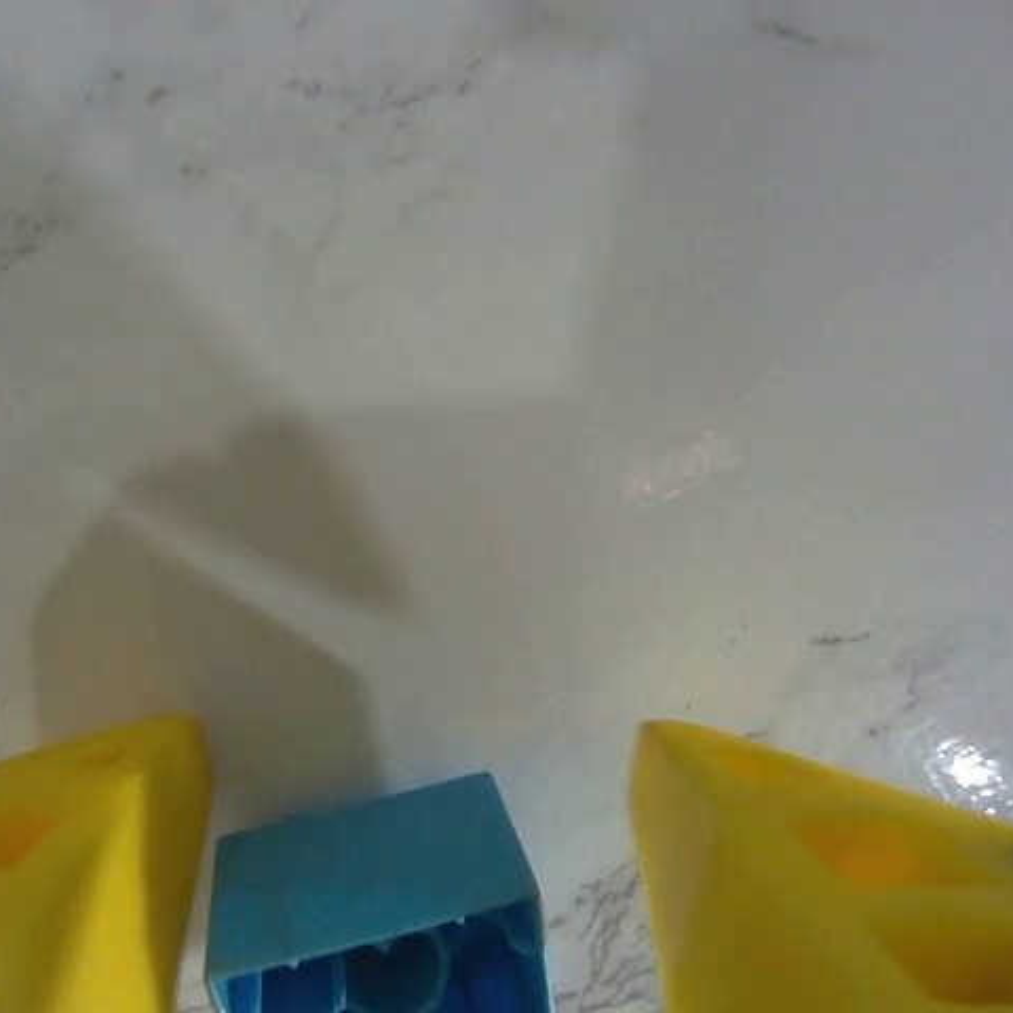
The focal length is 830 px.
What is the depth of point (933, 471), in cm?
9.6
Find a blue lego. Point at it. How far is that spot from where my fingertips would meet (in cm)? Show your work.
Where the fingertips would meet: at (419, 760), depth ≈ 9.5 cm
Blue lego: at (387, 906), depth ≈ 7.9 cm
Forward = object depth − fingertip depth = 7.9 − 9.5 = -1.6 cm
Right of the fingertips ≈ -0.3 cm
Down from the fingertips ≈ 0.9 cm
Straight-line distance = √(forward² + right² + down²) = √((-1.6)² + (-0.3)² + 0.9²) = 1.9 cm
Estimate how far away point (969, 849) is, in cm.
6.3
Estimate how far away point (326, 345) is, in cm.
8.2
